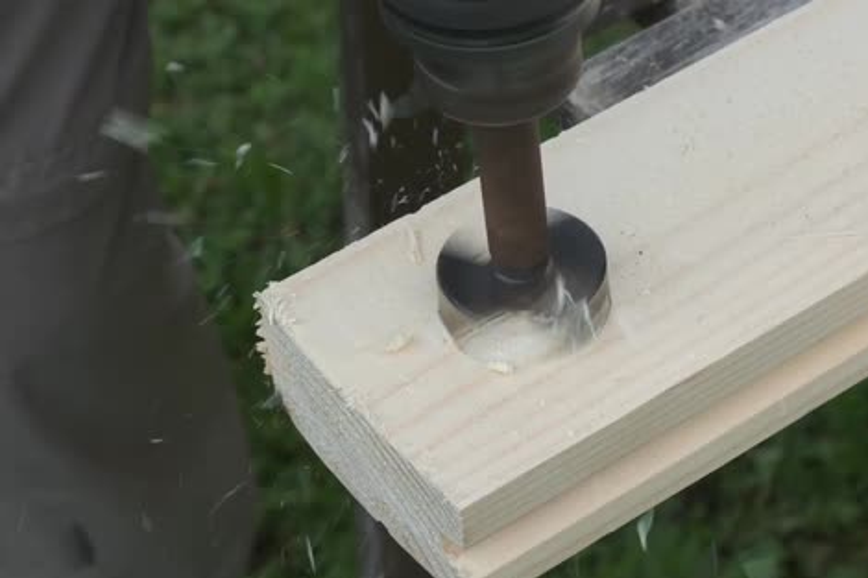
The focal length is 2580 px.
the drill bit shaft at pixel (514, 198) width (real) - 13 mm
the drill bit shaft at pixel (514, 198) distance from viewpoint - 577 mm
